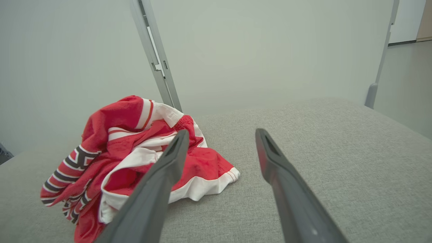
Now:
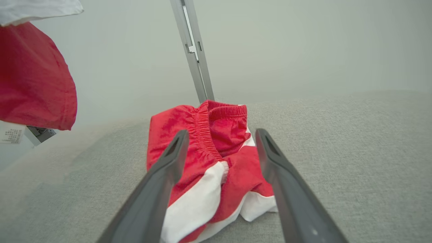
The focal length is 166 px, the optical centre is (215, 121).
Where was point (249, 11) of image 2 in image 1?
[207, 35]
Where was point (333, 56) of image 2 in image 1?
[281, 72]
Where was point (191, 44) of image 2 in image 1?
[157, 63]
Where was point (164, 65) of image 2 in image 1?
[131, 82]
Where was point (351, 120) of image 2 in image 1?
[283, 123]
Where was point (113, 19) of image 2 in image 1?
[79, 39]
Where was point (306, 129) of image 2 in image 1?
[249, 132]
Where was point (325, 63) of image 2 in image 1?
[275, 78]
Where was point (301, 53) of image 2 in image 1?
[254, 70]
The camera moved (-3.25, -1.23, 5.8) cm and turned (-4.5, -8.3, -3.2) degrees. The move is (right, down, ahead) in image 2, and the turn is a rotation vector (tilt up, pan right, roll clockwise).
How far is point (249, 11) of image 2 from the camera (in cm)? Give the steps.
Same point in image 1: (207, 35)
Lens distortion: small
Without the rotation = (207, 35) rotated by (4.5, 8.3, 3.2) degrees = (237, 18)
Disparity in x = 237 - 249 = -12 px
Pixels from centre = 237 - 215 = 22 px
Depth = (focal length × move right - pixels from centre × move ahead) / disparity = (166 × (-3.25) - 22 × 5.8) / (-12) = (-539.5 - 127.6) / (-12) = -667.1 / (-12) = 55.6 cm
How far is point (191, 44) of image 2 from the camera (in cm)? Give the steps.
Same point in image 1: (157, 63)
Lens distortion: small
Without the rotation = (157, 63) rotated by (4.5, 8.3, 3.2) degrees = (185, 48)
Disparity in x = 185 - 191 = -6 px, too small to triangulate
Depth by eye ≈ 64.6 cm
